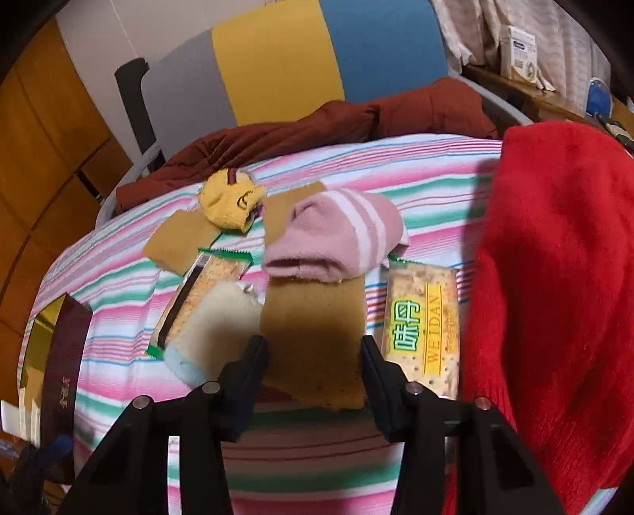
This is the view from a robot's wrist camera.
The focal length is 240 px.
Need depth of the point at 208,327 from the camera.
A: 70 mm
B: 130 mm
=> B
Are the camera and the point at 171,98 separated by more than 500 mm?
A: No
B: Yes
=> B
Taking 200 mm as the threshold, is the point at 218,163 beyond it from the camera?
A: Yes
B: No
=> A
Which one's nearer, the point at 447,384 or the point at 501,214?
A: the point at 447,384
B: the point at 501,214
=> A
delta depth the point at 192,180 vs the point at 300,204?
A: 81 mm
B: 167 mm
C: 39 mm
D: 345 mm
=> D
